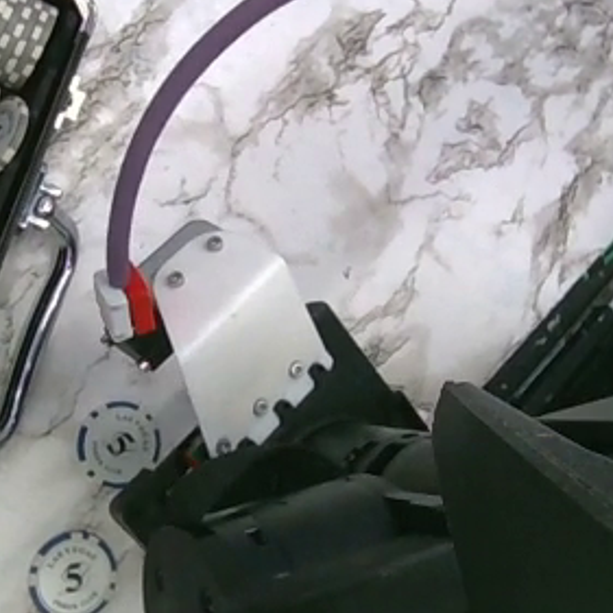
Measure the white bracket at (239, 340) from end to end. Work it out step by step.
Actual size ≈ 7.2 cm
Edges: (189, 235), (278, 420)
Size in the image = √((278 − 189)² + (420 − 235)²) = 205 px
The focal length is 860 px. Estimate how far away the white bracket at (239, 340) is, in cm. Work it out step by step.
Distance = focal length × actual size ÷ size in the image = 860 × 7.2 ÷ 205 = 30.2 cm
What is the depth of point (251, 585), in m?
0.182
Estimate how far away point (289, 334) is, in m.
0.299
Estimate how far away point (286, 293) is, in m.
0.295
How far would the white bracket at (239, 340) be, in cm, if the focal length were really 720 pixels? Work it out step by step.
Distance = focal length × actual size ÷ size in the image = 720 × 7.2 ÷ 205 = 25.3 cm
